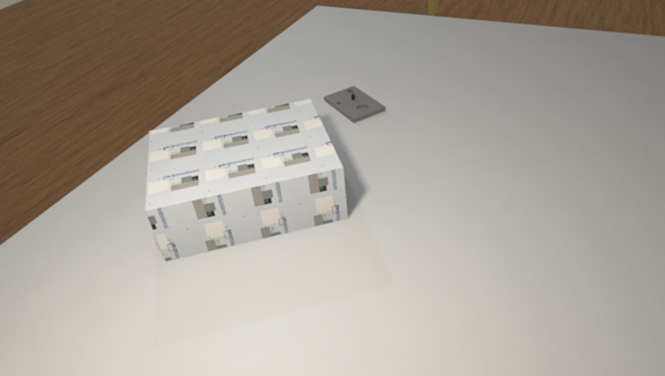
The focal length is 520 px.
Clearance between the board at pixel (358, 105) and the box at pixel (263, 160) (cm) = 9.3
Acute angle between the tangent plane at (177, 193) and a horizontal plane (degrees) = 0
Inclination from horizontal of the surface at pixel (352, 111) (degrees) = 0
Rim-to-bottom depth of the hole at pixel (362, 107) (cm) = 0.4
